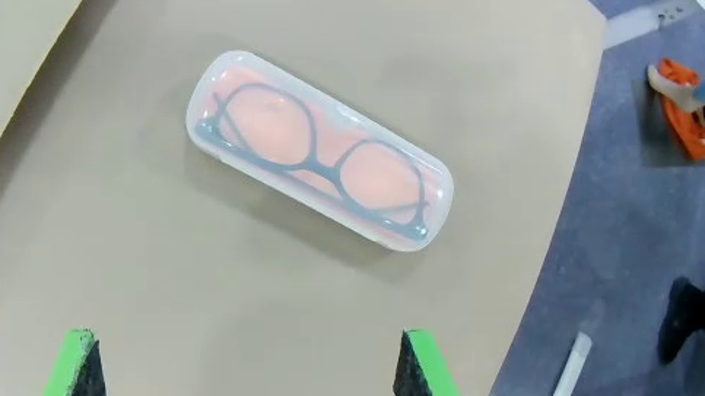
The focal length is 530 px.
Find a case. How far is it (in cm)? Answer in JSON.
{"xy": [317, 149], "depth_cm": 30.3}
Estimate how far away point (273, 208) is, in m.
0.313
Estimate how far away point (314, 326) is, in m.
0.315
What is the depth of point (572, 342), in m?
1.382
